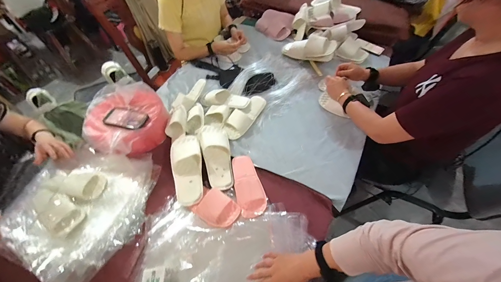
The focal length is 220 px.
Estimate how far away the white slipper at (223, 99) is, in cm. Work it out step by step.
Edge pixels: (202, 97), (249, 101)
True size parallel to the image plane ≈ 20.5 cm
Apparent size = √((249 - 202)² + (101 - 97)²) = 47 px
Depth = focal length · true size / apparent size = 220 · 20.5 / 47 = 96.0 cm
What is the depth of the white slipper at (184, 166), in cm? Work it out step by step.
Edge pixels: (184, 135), (189, 206)
True size parallel to the image plane ≈ 25.5 cm
Apparent size = √((189 - 184)² + (206 - 135)²) = 71 px
Depth = focal length · true size / apparent size = 220 · 25.5 / 71 = 79.0 cm
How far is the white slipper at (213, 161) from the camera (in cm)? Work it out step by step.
Edge pixels: (209, 125), (227, 189)
True size parallel to the image plane ≈ 25.5 cm
Apparent size = √((227 - 209)² + (189 - 125)²) = 66 px
Depth = focal length · true size / apparent size = 220 · 25.5 / 66 = 85.0 cm
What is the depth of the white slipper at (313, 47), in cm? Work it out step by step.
Edge pixels: (284, 45), (336, 49)
True size parallel to the image plane ≈ 26.0 cm
Apparent size = √((336 - 284)² + (49 - 45)²) = 52 px
Depth = focal length · true size / apparent size = 220 · 26.0 / 52 = 110.0 cm
